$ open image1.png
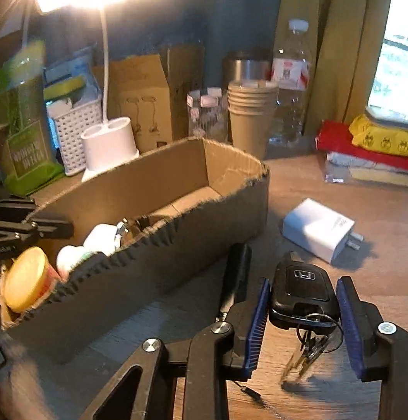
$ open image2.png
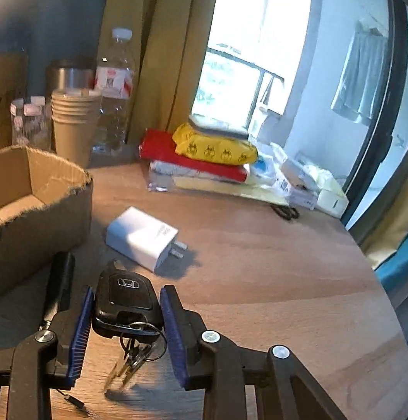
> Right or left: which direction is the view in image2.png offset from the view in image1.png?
Right
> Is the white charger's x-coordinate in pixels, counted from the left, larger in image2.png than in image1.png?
No
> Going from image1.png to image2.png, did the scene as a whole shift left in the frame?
Yes
